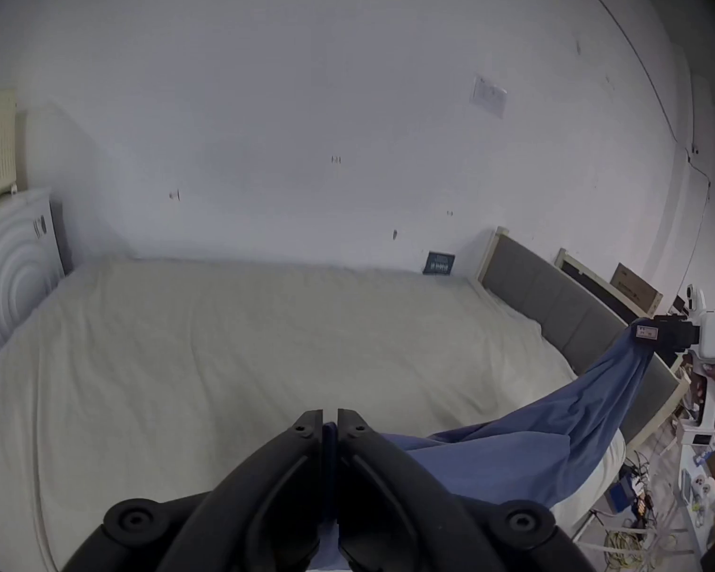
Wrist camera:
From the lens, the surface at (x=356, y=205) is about 113.8cm away.
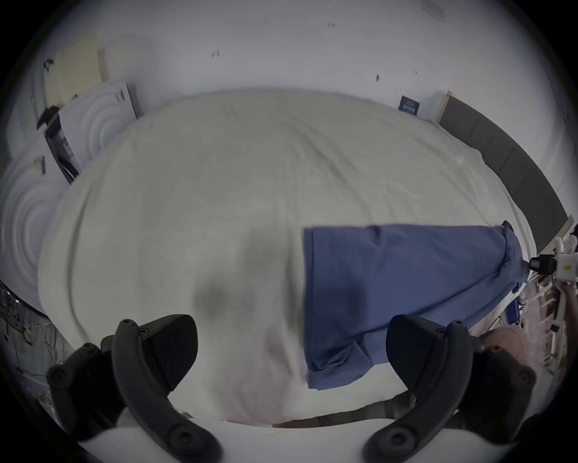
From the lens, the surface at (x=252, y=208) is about 23.2cm away.
